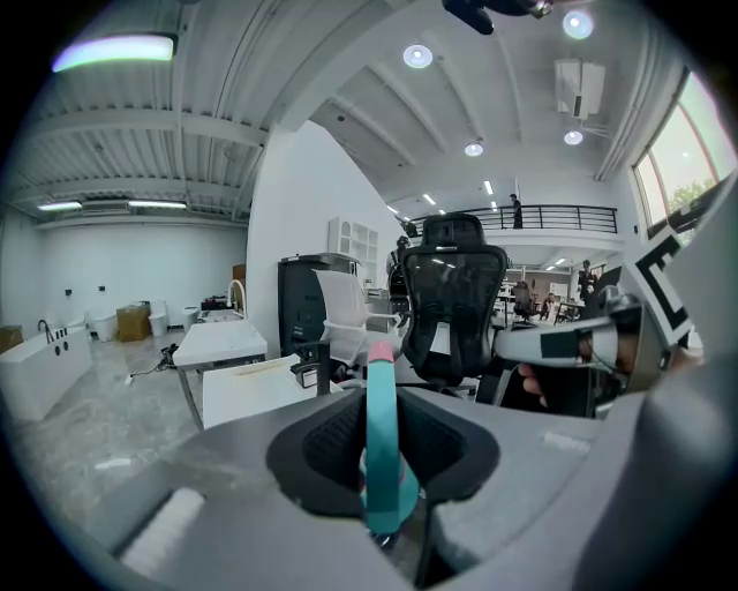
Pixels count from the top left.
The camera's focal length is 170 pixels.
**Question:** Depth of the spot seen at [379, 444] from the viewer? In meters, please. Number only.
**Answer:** 0.08

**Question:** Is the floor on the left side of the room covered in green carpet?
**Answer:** No, the floor there is a smooth grey surface.

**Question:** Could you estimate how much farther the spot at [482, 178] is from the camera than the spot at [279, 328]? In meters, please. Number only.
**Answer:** 2.86

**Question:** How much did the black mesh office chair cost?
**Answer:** Can't tell from the photo.

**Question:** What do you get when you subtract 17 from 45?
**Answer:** Subtracting 17 from 45 gives 28.

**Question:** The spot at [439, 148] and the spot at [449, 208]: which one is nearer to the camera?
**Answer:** spot at [439, 148]

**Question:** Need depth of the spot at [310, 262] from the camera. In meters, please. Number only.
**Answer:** 1.24

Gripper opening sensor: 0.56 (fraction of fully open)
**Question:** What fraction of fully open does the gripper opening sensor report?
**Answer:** 0.56 of fully open.

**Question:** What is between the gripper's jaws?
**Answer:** A teal object with a pink tip.

